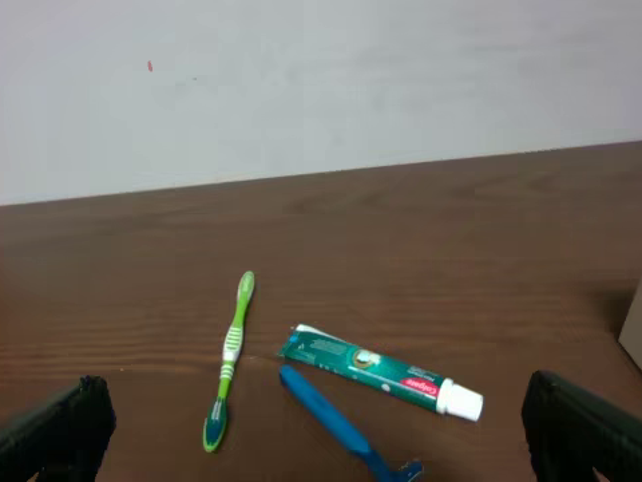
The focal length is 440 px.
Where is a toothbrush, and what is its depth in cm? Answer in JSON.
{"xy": [216, 421], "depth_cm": 27.4}
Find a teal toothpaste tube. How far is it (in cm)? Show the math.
Position in the image: (313, 347)
Edge pixels: (289, 338), (480, 408)
Apparent span = √((480 - 289)² + (408 - 338)²) = 203 px
Real span ≈ 14.0 cm
Depth = focal length × real span / apparent span = 440 × 14.0 / 203 = 30.3 cm
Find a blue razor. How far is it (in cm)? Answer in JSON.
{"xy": [305, 392], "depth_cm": 28.0}
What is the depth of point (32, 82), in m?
0.54
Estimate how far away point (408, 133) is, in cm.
57.9
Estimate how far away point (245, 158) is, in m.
0.60
